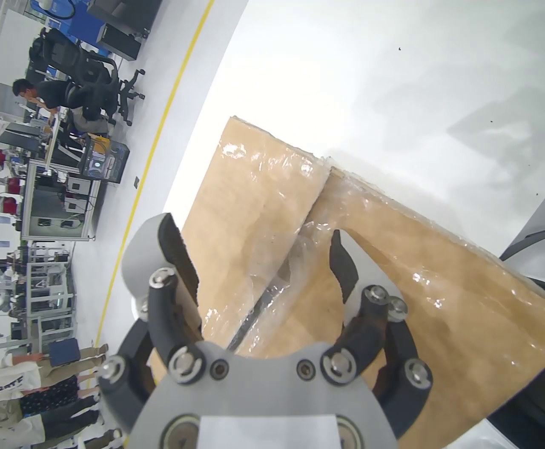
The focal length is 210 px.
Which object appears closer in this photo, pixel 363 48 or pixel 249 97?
pixel 363 48

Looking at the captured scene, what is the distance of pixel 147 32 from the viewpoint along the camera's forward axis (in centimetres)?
240.8

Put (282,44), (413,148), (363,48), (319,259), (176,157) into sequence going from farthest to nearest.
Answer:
(176,157) > (282,44) > (363,48) > (413,148) > (319,259)

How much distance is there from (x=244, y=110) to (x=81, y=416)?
4417 mm

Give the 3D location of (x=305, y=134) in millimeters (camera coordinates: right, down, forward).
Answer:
(65, -144, 320)

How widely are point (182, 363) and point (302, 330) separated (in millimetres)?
92

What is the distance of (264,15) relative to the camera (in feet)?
1.27

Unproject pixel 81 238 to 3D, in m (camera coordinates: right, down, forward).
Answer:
(-2.674, 0.187, 2.832)

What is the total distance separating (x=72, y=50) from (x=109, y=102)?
588mm

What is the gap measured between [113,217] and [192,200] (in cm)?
273.1

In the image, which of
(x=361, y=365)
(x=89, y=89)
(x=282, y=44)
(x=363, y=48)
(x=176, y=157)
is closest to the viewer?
(x=361, y=365)

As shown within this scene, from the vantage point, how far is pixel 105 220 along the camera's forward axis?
2.72m

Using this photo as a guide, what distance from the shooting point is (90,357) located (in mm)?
2393

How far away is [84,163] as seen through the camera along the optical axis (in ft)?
7.33

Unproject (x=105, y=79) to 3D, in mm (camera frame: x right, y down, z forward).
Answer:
(-1783, -1636, 2117)

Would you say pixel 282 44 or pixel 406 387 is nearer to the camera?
pixel 406 387

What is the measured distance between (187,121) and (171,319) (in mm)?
1944

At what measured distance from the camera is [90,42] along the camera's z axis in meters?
2.62

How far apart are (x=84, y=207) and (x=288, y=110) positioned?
3.49m

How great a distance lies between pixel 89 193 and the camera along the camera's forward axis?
267.6cm

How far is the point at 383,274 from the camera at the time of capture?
8.9 cm

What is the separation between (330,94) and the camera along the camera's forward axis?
0.30 m
